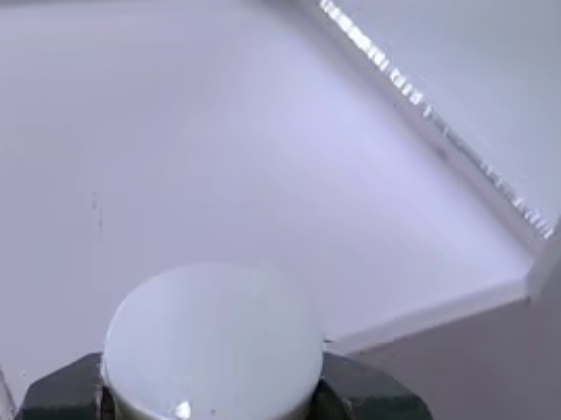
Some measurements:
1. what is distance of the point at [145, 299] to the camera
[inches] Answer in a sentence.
Looking through the camera, the point at [145, 299] is about 3.6 in away.
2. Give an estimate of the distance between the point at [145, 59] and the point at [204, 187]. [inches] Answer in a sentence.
The segment joining the point at [145, 59] and the point at [204, 187] has a length of 2.2 in.
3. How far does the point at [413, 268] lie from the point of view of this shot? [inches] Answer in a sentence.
The estimated depth of the point at [413, 268] from the camera is 7.3 in.
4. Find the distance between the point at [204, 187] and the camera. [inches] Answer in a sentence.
The range from the camera to the point at [204, 187] is 7.8 in.
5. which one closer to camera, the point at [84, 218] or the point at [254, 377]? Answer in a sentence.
From the camera's viewpoint, the closer of the point at [84, 218] and the point at [254, 377] is the point at [254, 377].
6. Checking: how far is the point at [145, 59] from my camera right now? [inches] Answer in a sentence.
The camera sees the point at [145, 59] at a depth of 9.3 in.
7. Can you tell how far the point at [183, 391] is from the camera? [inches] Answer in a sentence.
Looking through the camera, the point at [183, 391] is about 3.2 in away.
